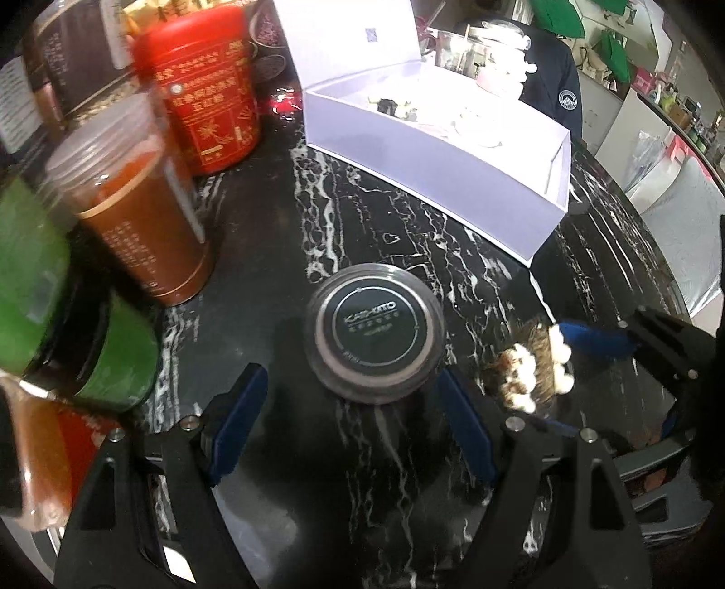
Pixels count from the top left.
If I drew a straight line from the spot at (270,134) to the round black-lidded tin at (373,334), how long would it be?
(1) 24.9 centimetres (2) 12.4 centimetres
(1)
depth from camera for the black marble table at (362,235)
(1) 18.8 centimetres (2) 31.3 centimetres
(1)
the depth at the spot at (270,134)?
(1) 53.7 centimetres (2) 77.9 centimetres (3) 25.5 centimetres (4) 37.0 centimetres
(3)
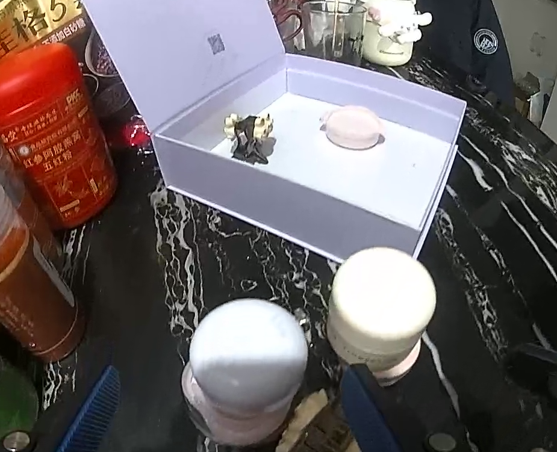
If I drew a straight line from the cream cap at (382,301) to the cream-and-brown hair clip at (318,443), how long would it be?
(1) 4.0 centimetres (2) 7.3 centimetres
(2)
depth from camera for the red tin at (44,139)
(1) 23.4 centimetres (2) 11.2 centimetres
(1)
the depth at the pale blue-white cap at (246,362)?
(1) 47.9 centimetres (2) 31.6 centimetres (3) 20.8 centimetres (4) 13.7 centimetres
(4)
